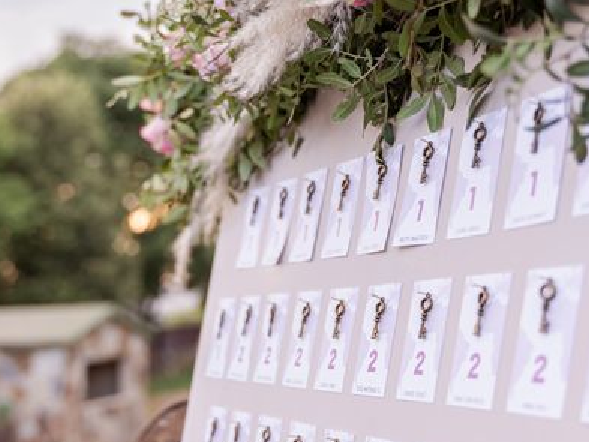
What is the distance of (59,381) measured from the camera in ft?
32.7

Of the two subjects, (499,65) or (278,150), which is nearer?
(499,65)

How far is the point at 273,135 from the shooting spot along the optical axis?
1.07m

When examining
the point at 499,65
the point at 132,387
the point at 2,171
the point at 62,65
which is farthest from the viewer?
the point at 62,65

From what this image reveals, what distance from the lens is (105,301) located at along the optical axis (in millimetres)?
14944

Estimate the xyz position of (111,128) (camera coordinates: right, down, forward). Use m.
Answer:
(-2.85, -1.45, 16.90)

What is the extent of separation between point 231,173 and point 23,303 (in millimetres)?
14020

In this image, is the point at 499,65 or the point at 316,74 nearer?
the point at 499,65

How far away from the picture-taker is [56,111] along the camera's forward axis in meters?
14.6

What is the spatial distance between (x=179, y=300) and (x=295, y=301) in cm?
1757

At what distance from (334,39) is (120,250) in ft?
48.6

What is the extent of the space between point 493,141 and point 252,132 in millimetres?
395

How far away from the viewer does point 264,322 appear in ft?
3.33

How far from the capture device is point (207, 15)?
39.4 inches

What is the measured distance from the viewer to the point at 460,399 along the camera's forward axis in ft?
2.34

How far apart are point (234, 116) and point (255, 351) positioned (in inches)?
8.8

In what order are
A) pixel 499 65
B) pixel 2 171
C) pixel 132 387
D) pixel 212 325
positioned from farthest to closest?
pixel 2 171
pixel 132 387
pixel 212 325
pixel 499 65

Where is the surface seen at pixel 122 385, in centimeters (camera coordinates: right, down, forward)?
(-177, 169, 1106)

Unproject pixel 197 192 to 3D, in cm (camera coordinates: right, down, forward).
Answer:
(-11, -3, 122)

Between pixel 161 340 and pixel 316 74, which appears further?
pixel 161 340

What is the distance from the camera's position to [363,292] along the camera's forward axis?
2.82ft

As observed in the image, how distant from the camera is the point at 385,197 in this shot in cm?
86

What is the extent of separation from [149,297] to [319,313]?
1618 cm
